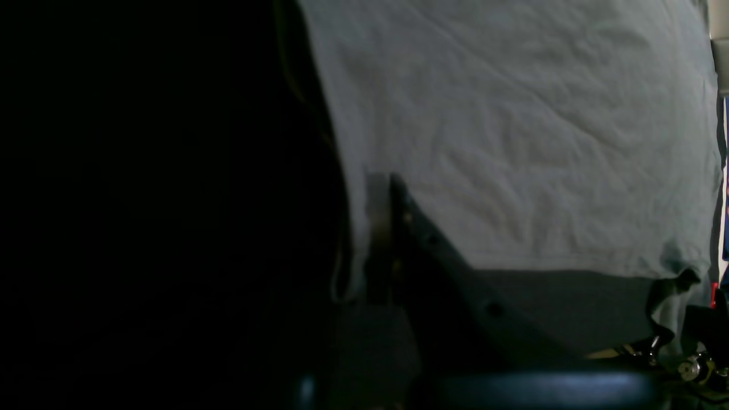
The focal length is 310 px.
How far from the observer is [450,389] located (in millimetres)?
42

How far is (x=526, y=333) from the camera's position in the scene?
5.8cm

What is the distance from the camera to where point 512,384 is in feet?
0.139

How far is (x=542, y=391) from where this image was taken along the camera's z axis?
0.042 m

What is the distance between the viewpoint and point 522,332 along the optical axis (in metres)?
0.058

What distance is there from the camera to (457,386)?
4.2 cm

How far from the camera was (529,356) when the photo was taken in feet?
0.175
